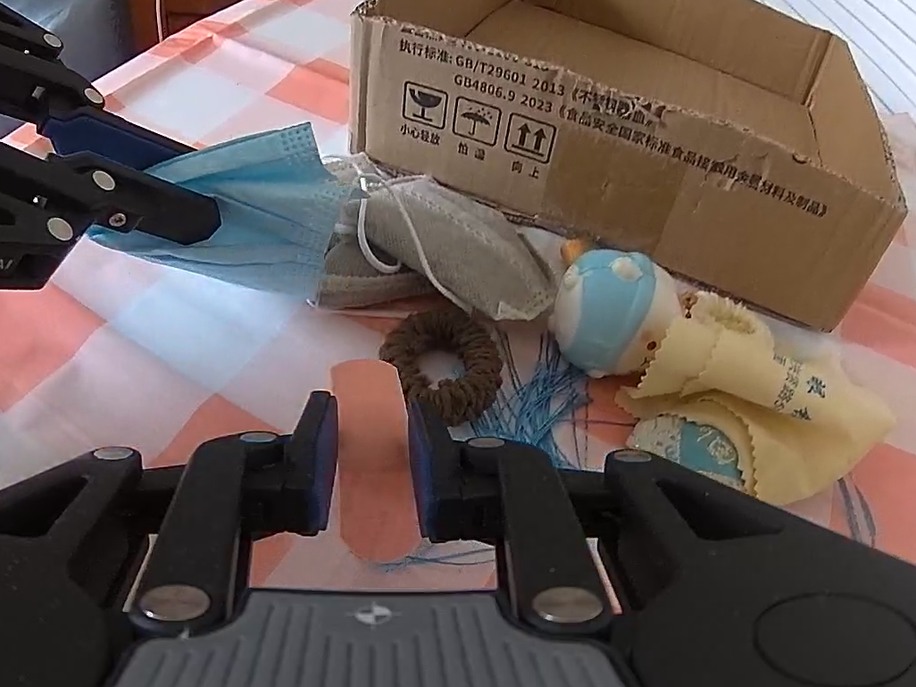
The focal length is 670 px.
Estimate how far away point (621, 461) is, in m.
0.087
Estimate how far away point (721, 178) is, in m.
0.238
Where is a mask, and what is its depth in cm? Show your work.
Location: (278, 197)
Edge pixels: (148, 170), (336, 221)
Size in the image = √((336 - 148)² + (221 - 170)²) = 195 px
Actual size ≈ 6.2 cm
Distance from the camera = focal length × actual size / size in the image = 670 × 6.2 / 195 = 21.3 cm
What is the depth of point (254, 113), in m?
0.356
